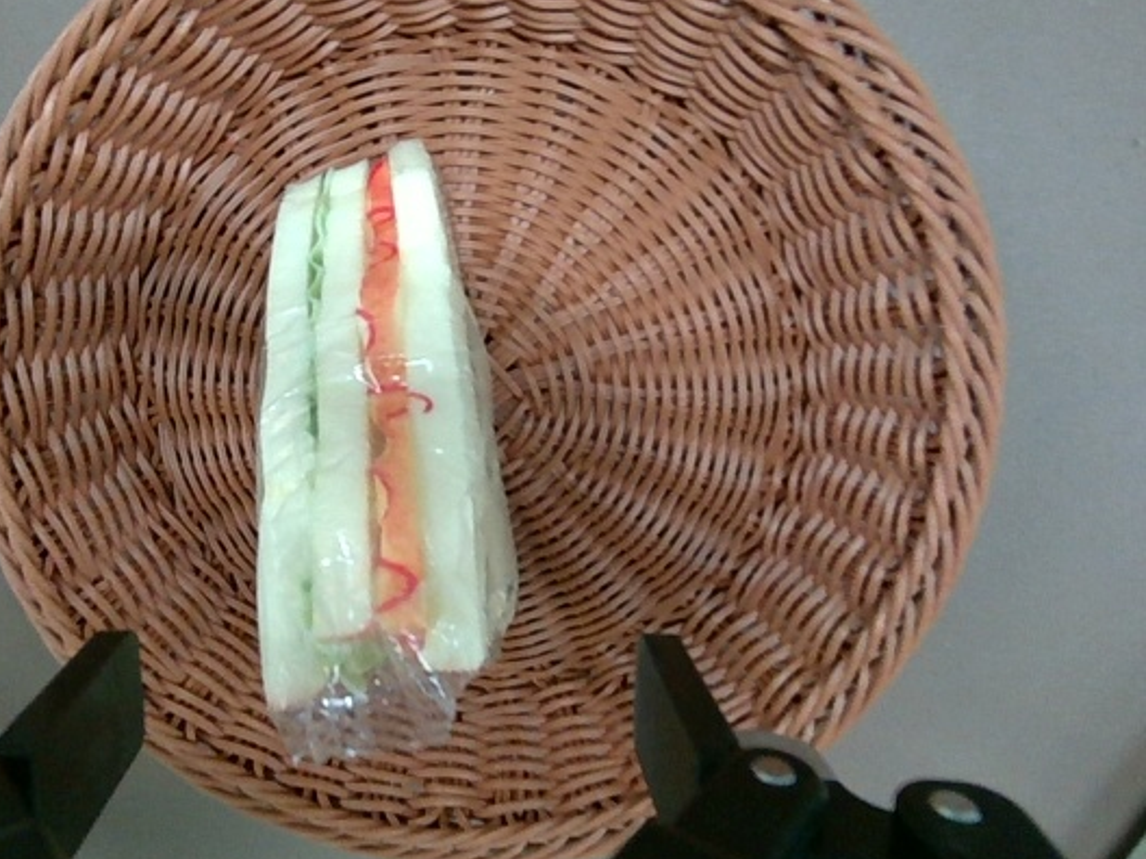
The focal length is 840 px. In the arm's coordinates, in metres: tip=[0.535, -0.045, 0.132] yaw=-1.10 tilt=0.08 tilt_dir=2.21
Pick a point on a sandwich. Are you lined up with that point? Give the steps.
Sandwich: at (376, 499)
Where the gripper would land: (400, 628)
Error right in the image ≈ -0.007 m
Error up in the image ≈ 0.022 m
Image right, in the arm's axes = (cos(yaw), sin(yaw)) = (cos(-1.10), sin(-1.10)) = (0.454, -0.891)
Image up, in the arm's axes = (-sin(yaw), cos(yaw)) = (0.891, 0.454)
Move = error right × image right + error up × image up = -0.007 × (0.454, -0.891) + 0.022 × (0.891, 0.454) = (0.016, 0.016) m
Target = tip + move = (0.535, -0.045) + (0.016, 0.016) = (0.551, -0.029) m
Distance to move = √(0.016² + 0.016²) = 0.023 m
Lined up (within 0.02 m)? 0.023 ≥ 0.02, so no
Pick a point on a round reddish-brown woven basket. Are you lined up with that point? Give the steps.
Round reddish-brown woven basket: at (780, 172)
Where the gripper would land: (400, 628)
Error right in the image ≈ 0.100 m
Error up in the image ≈ 0.096 m
Image right, in the arm's axes = (cos(yaw), sin(yaw)) = (cos(-1.10), sin(-1.10)) = (0.454, -0.891)
Image up, in the arm's axes = (-sin(yaw), cos(yaw)) = (0.891, 0.454)
Move = error right × image right + error up × image up = 0.100 × (0.454, -0.891) + 0.096 × (0.891, 0.454) = (0.131, -0.046) m
Target = tip + move = (0.535, -0.045) + (0.131, -0.046) = (0.666, -0.091) m
Distance to move = √(0.131² + (-0.046)²) = 0.139 m
Lined up (within 0.02 m)? 0.139 ≥ 0.02, so no
